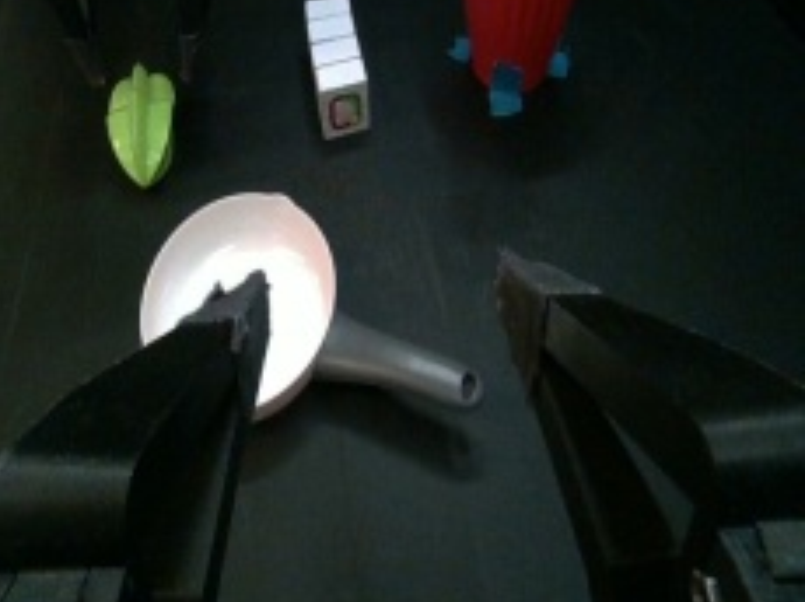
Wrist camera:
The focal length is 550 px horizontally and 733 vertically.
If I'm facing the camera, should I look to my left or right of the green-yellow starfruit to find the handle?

left

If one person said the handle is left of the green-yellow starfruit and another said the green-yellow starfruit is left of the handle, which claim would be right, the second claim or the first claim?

the second claim

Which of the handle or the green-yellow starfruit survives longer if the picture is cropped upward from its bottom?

the green-yellow starfruit

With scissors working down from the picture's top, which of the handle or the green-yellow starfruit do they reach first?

the green-yellow starfruit

